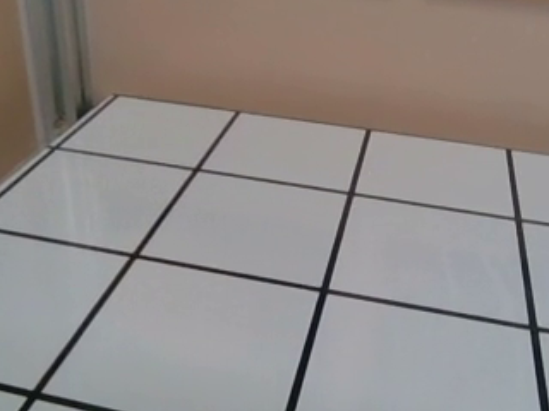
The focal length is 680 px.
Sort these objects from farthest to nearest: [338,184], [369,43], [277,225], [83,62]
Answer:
[83,62] > [369,43] > [338,184] > [277,225]

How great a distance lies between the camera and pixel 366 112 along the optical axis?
20.32 inches

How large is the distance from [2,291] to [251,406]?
13.9 centimetres

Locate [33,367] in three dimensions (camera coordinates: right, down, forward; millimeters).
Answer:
(-101, 68, 282)

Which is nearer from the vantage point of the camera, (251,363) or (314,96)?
(251,363)

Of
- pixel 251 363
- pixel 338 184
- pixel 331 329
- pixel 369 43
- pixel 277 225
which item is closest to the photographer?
pixel 251 363

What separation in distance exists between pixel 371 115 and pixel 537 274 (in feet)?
0.662

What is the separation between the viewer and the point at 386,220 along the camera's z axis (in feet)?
1.299

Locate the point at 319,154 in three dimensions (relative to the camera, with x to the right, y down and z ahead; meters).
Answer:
(0.031, -0.034, 0.465)

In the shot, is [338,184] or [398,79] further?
[398,79]

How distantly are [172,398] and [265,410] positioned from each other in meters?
0.037

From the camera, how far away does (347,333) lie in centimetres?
31.0

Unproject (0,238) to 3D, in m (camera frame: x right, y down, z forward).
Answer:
(-0.147, 0.018, 0.364)

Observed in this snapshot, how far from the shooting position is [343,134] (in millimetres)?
493

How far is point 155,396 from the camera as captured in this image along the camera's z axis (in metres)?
0.271

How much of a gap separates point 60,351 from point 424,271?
0.184 meters

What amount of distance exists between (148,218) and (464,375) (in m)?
0.193

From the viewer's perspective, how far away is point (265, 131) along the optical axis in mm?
494

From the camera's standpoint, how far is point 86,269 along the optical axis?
343 millimetres

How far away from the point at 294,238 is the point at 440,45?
200mm

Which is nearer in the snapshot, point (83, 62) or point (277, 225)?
point (277, 225)

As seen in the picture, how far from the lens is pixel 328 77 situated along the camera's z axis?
51.0cm

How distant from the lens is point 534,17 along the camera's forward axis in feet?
1.504
